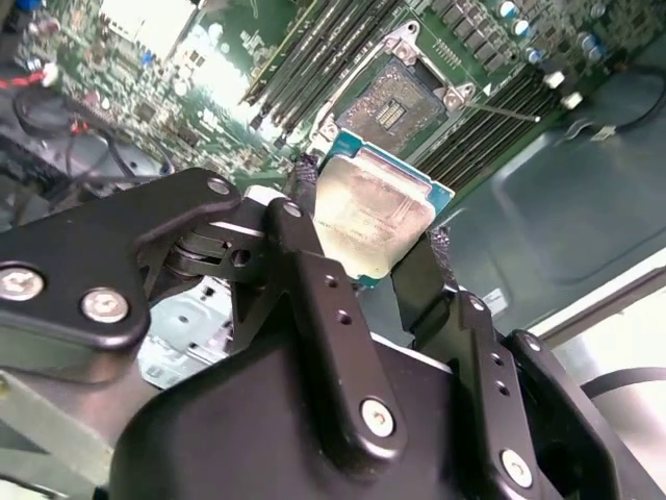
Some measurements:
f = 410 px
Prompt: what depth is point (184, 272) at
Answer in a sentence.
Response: The distance from the camera to point (184, 272) is 0.10 m.

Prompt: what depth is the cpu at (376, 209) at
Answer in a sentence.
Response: The distance from the camera to the cpu at (376, 209) is 0.14 m.

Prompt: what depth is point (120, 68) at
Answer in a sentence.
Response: The distance from the camera to point (120, 68) is 0.28 m.

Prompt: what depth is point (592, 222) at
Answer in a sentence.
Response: The distance from the camera to point (592, 222) is 0.22 m.

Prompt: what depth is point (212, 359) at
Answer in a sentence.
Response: The distance from the camera to point (212, 359) is 0.32 m.

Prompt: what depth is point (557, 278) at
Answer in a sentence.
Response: The distance from the camera to point (557, 278) is 0.22 m.

